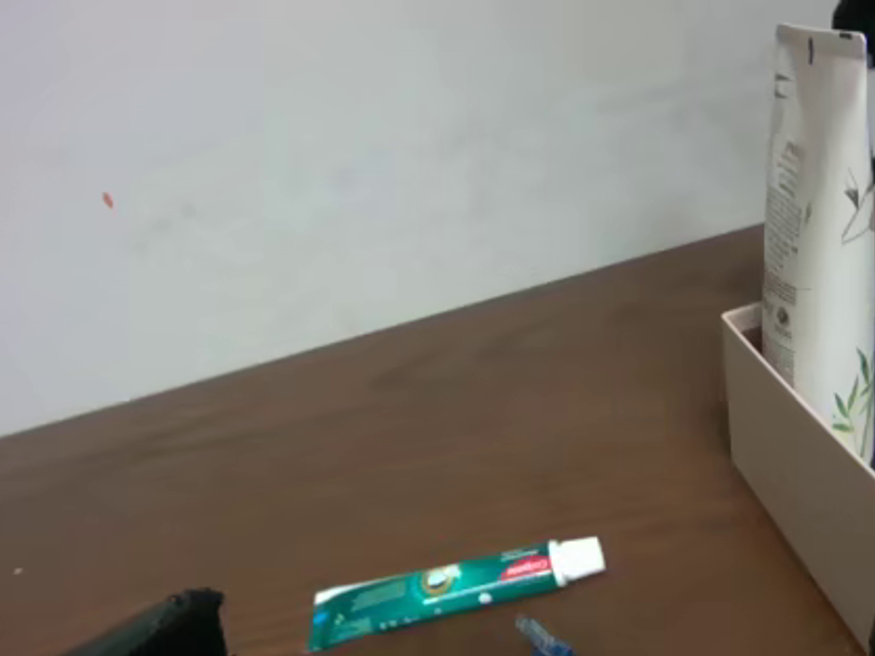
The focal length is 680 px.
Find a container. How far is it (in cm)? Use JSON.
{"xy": [802, 492], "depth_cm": 27.7}
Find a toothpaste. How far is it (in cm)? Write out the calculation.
Position in the image: (458, 586)
Endpoints: (311, 622), (602, 547)
Span in pixels = sqrt((602 - 311)^2 + (622 - 547)^2) = 301 px
Physical span ≈ 14.5 cm
Distance = focal length * physical span / span in pixels = 680 * 14.5 / 301 = 32.8 cm
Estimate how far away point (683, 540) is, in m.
0.330
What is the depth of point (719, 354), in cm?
46.6
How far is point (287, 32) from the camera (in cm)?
48.9
